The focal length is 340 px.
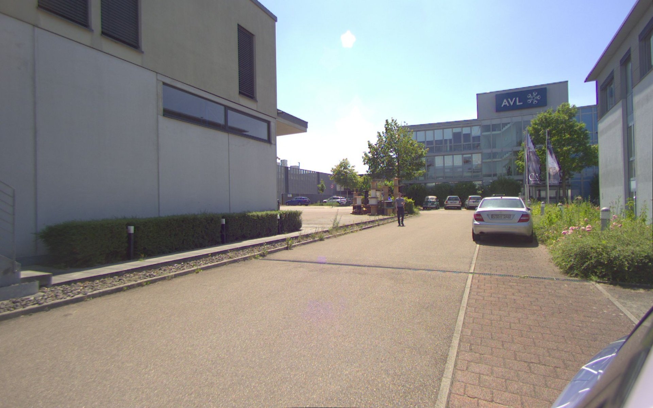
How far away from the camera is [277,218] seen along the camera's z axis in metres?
12.6

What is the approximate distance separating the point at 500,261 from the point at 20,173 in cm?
1018

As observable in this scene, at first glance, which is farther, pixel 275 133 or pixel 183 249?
pixel 275 133

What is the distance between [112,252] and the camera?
7506 millimetres

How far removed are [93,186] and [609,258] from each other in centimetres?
1060

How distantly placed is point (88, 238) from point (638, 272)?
9956 millimetres

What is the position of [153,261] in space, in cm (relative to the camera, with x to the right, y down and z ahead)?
(-350, 123, 701)

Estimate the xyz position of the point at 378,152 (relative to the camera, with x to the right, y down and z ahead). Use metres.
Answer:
(6.57, -5.33, 39.15)

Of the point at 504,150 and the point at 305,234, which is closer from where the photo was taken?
the point at 305,234

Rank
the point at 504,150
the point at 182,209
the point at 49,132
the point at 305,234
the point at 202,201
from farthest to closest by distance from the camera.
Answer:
the point at 504,150 → the point at 305,234 → the point at 202,201 → the point at 182,209 → the point at 49,132

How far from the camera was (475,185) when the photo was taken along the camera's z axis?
41.6 metres

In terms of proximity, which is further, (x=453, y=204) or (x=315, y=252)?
(x=453, y=204)

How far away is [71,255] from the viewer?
22.0ft

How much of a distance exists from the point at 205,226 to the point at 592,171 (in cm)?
4655

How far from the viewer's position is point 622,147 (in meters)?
18.2

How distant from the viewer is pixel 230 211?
479 inches

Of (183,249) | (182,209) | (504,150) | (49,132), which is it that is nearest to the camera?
(49,132)

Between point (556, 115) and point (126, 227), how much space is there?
39153 mm

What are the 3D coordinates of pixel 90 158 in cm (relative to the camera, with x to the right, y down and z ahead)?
(-547, -94, 798)

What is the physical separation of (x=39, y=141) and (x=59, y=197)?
1183 mm

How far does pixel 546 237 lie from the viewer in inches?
410

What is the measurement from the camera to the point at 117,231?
7.26 metres

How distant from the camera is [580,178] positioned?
40379 millimetres
